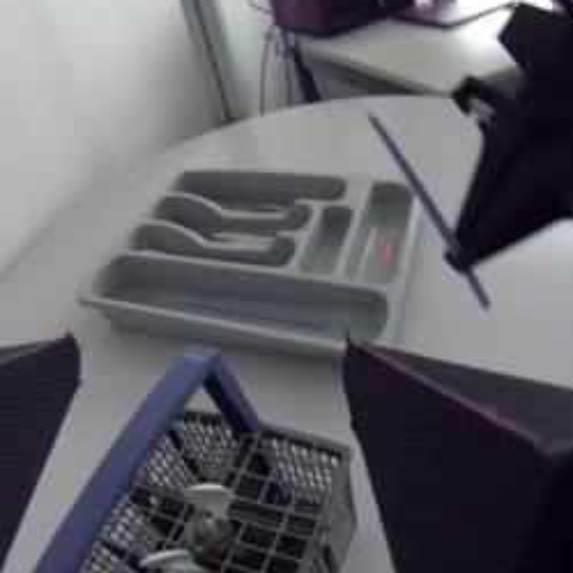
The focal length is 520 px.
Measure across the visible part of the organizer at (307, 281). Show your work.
Physical span ≈ 36.0 cm
Opposite edges: (120, 242), (405, 274)
Span in pixels = √((405 − 120)² + (274 − 242)²) = 287 px
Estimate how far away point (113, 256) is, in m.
0.638
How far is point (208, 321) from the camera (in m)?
0.515
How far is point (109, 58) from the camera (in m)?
1.045
